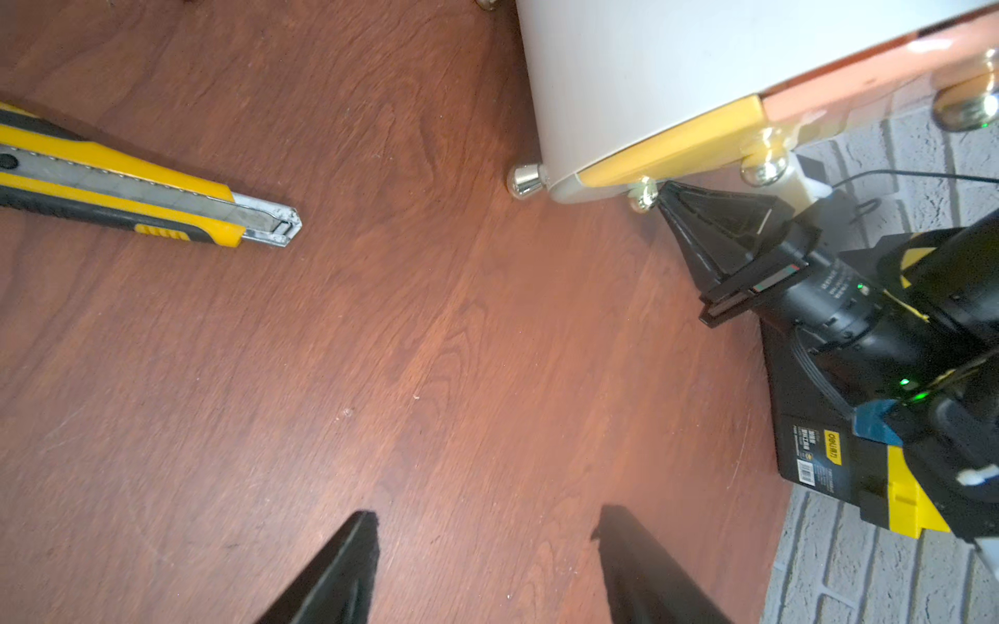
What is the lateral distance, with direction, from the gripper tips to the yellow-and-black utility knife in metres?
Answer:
left by 0.163 m
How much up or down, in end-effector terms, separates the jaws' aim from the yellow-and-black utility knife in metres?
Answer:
up by 0.065 m
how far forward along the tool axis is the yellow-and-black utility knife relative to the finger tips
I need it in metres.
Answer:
0.089 m
